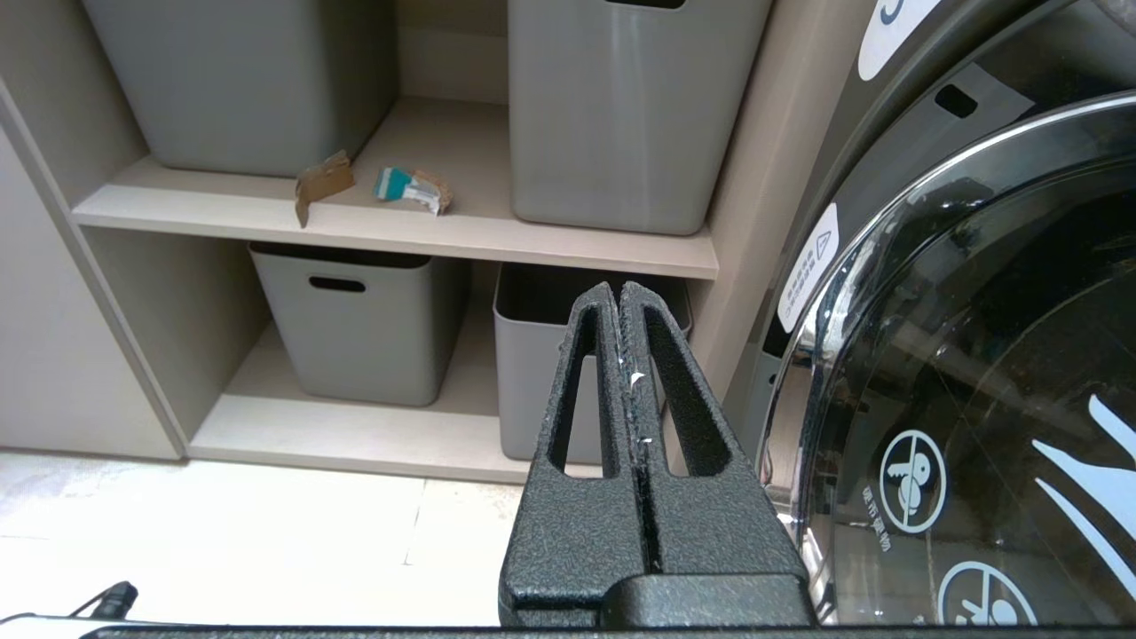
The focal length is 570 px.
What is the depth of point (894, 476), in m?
0.33
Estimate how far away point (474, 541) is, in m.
0.87
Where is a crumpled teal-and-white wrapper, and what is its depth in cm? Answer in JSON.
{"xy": [413, 189], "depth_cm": 73.2}
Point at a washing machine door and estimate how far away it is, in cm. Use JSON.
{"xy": [976, 399], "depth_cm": 27.8}
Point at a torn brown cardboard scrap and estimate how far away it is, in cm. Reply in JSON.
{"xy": [323, 182], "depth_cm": 72.0}
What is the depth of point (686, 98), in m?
0.61
